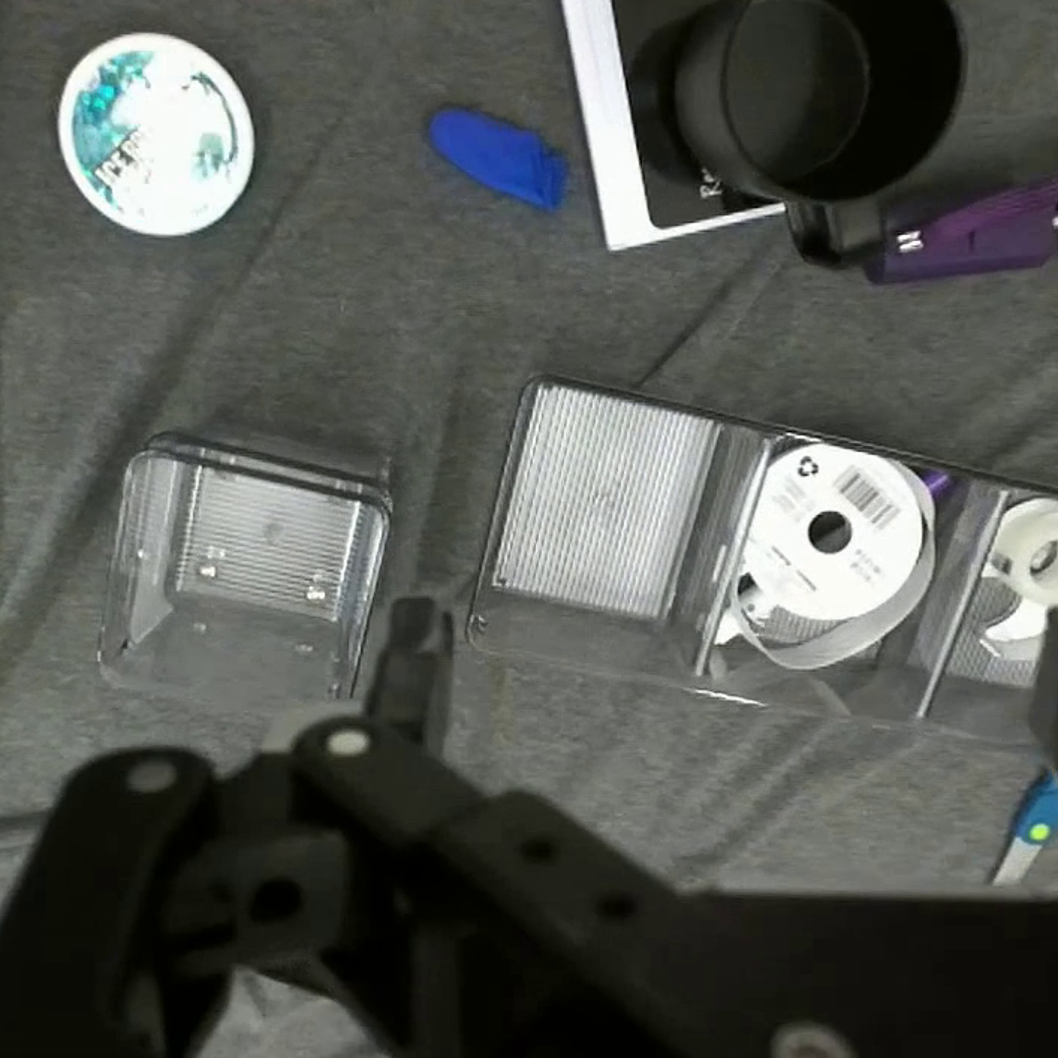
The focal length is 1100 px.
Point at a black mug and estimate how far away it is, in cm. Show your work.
Pixel: (819, 65)
Opposite edges: (678, 124), (948, 124)
Size in the image = 948 − 678 = 270 px
Actual size ≈ 10.0 cm
Distance from the camera = focal length × actual size ÷ size in the image = 1100 × 10.0 ÷ 270 = 40.7 cm
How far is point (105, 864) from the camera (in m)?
0.094
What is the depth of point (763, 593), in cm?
53.0
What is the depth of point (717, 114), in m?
0.395
